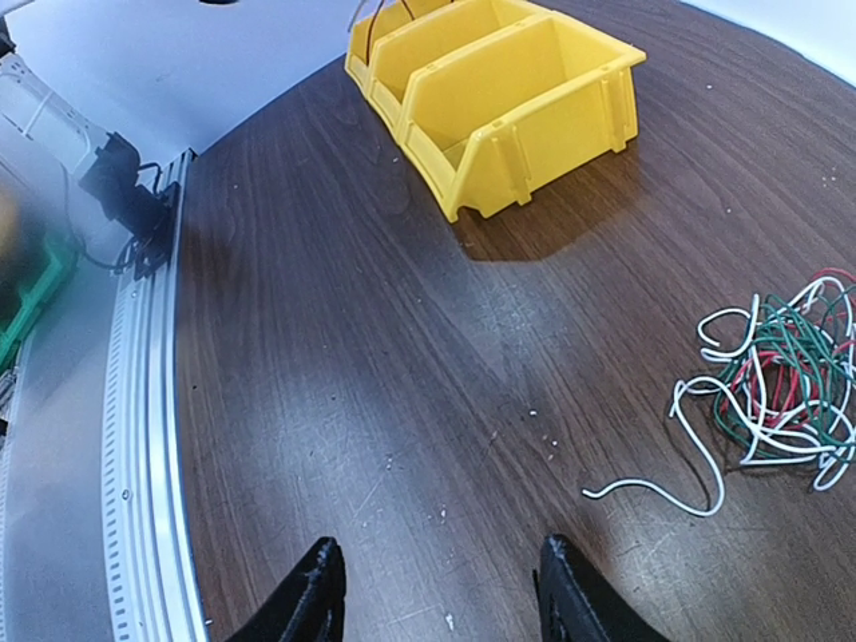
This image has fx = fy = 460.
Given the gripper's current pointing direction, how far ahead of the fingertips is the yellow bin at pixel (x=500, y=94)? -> Looks like 0.349 metres.
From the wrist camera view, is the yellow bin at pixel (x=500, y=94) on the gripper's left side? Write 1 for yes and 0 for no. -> 0
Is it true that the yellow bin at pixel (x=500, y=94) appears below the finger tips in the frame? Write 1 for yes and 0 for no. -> 0.
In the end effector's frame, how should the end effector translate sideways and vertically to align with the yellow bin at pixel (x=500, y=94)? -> It's 0.055 metres to the right and 0.121 metres up.
